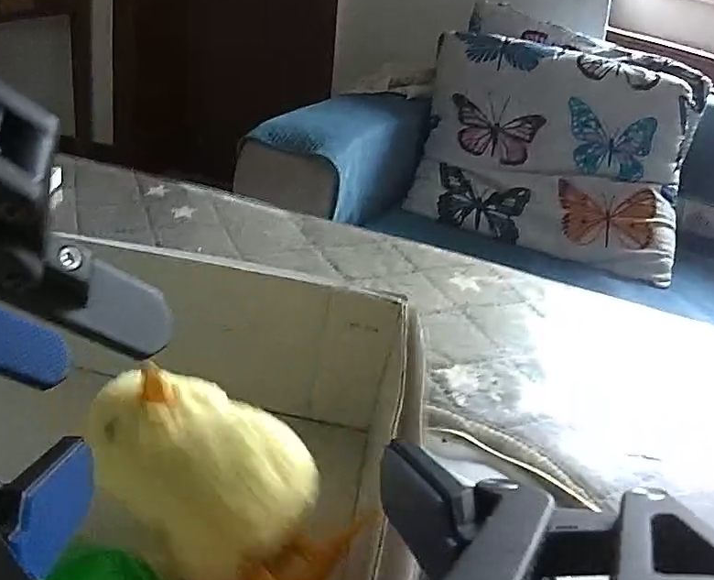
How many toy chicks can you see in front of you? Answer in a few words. Just one chick
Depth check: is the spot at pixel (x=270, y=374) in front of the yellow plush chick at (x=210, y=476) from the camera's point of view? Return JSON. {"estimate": false}
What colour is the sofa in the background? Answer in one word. Blue
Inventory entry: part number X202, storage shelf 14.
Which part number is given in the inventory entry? The part number is X202.
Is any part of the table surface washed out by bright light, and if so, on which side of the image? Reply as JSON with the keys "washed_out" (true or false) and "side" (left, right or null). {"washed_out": true, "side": "right"}
